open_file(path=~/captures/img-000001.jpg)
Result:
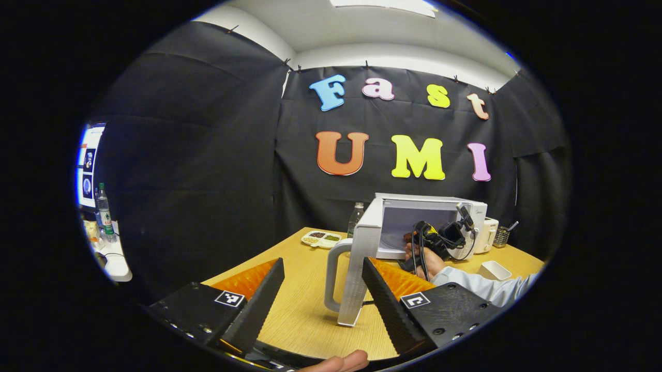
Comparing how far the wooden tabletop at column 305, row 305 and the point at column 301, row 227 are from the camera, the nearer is the wooden tabletop at column 305, row 305.
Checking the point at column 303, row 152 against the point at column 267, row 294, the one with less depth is the point at column 267, row 294.
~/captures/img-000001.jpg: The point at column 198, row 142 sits 21.5 inches from the camera.
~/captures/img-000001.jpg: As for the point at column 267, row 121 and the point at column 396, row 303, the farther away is the point at column 267, row 121.
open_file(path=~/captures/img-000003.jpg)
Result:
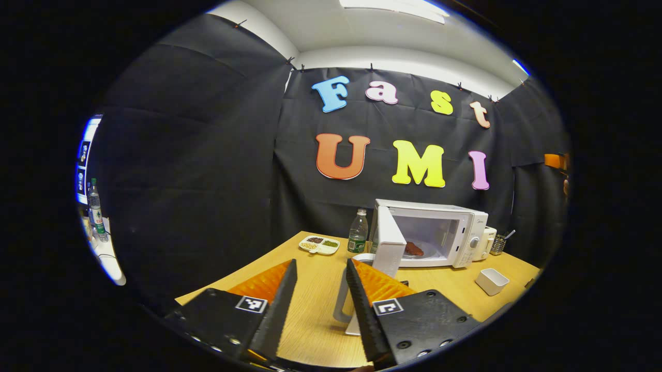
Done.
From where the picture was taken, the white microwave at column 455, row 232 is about 15.8 inches away.
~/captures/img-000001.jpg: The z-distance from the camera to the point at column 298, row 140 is 36.8 inches.
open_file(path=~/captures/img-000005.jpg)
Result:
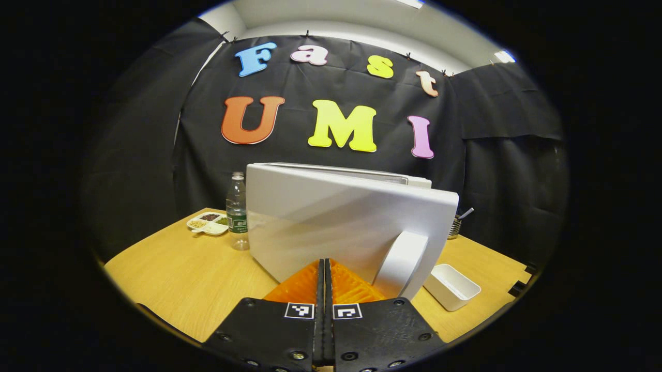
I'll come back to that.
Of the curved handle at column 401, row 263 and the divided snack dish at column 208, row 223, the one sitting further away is the divided snack dish.
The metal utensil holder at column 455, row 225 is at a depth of 18.6 inches.
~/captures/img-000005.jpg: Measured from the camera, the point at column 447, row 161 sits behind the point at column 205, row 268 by 22.0 inches.
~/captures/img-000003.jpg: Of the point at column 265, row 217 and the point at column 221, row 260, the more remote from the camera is the point at column 265, row 217.
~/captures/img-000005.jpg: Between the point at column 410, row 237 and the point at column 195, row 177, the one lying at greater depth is the point at column 195, row 177.
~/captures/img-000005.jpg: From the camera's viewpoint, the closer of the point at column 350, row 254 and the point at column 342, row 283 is the point at column 342, row 283.
